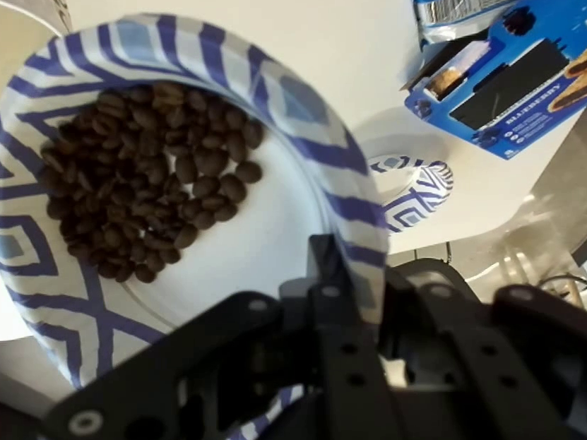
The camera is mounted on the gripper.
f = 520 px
The camera is separated from the surface at (80,23) by 33.0 centimetres.
The plate at (253,241) has a depth from the camera of 19.4 centimetres.
The picture puts the surface at (416,119) at a depth of 50.8 centimetres.
From the viewpoint of this photo, the surface at (96,397) is 8.7 centimetres away.
